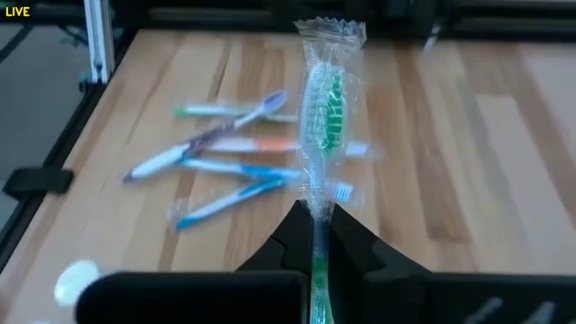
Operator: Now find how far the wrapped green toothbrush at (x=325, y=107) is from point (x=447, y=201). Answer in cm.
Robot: About 23.8 centimeters.
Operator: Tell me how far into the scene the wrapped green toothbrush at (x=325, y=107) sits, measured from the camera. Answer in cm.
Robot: About 9.3 centimeters.
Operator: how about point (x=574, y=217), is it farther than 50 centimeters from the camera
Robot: No.
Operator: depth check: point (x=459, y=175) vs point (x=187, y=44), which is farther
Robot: Point (x=187, y=44).
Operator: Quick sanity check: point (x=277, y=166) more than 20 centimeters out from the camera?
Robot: Yes.
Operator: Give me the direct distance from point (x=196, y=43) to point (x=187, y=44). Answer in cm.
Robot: About 1.3 centimeters.
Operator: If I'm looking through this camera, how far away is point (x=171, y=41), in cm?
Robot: About 40.7 centimeters.
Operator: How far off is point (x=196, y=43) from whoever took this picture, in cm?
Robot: About 40.4 centimeters.
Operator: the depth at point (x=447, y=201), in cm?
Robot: About 27.7 centimeters.
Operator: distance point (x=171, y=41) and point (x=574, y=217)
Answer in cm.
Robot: About 50.2 centimeters.
